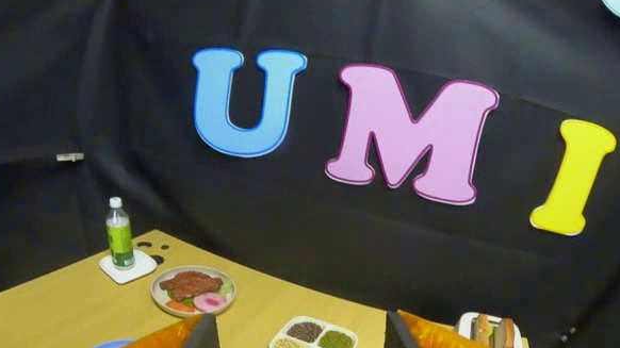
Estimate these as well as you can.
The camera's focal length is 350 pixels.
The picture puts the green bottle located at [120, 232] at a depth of 77 cm.
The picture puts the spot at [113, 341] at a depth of 53 cm.
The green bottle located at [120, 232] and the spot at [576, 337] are 130 cm apart.
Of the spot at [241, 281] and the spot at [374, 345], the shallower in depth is the spot at [374, 345].
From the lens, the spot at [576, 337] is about 67 cm away.
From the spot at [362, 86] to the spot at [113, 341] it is 80 cm.
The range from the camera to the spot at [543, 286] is 69 cm.
